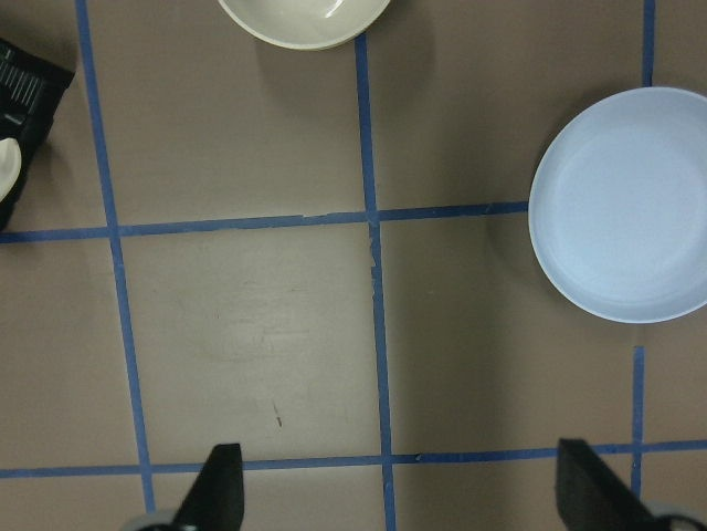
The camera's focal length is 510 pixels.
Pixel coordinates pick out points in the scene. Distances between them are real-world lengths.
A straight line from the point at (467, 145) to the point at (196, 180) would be 247 mm long.
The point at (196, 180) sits 466 mm from the camera.
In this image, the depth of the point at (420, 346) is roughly 485 mm.
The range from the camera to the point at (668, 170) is 450 mm.
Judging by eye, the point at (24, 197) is 473 mm from the camera.
